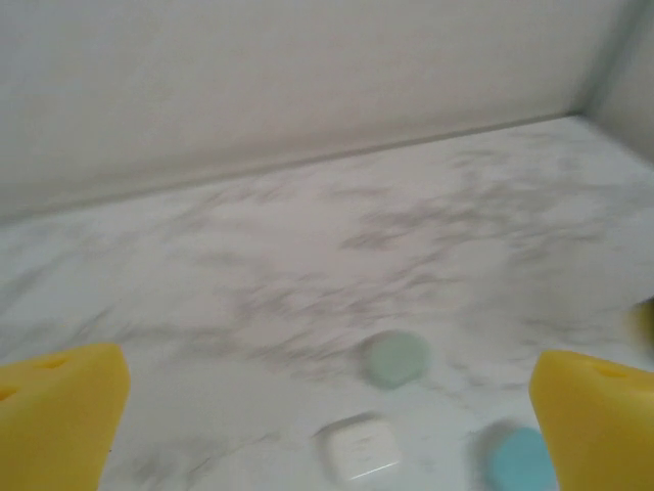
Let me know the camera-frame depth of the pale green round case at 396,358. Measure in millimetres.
~378 mm
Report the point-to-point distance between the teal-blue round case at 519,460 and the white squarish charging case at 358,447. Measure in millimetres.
~125 mm
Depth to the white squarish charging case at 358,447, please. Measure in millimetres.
~324 mm
